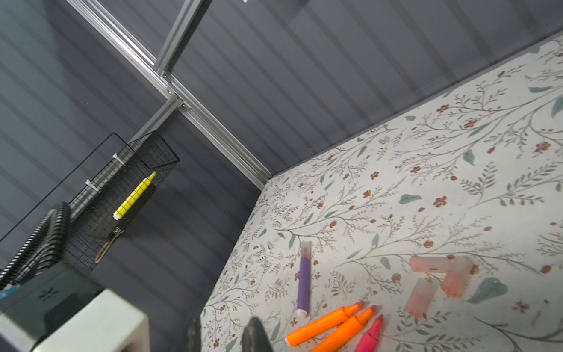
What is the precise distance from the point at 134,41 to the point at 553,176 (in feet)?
2.904

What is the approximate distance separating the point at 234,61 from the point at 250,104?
0.398ft

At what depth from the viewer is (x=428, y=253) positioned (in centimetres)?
37.6

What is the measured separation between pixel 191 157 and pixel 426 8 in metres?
0.616

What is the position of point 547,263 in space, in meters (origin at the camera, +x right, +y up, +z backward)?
(0.220, -0.069, -0.298)

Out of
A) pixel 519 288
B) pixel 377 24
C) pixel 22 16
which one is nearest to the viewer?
pixel 519 288

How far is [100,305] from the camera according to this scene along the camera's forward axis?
0.088 metres

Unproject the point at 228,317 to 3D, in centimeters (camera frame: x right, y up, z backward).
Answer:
(-11.0, -26.5, -56.8)

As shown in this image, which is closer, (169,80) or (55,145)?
(55,145)

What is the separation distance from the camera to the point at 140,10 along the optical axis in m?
0.694

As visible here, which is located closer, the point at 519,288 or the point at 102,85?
the point at 519,288

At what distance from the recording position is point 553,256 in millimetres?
298

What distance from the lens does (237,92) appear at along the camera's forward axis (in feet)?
2.551

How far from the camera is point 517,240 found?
1.068 feet

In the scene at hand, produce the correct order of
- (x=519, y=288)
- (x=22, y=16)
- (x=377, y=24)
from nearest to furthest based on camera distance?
(x=519, y=288) < (x=377, y=24) < (x=22, y=16)

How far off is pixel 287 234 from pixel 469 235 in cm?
33.1

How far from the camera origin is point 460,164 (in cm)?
43.5

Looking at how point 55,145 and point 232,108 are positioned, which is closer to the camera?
point 55,145

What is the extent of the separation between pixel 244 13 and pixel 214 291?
0.605 meters

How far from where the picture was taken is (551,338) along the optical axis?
10.35 inches

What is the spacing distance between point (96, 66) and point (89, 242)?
448 mm

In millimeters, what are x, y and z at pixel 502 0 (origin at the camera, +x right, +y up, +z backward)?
(317, 243, -496)

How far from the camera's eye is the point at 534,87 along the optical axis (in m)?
0.439
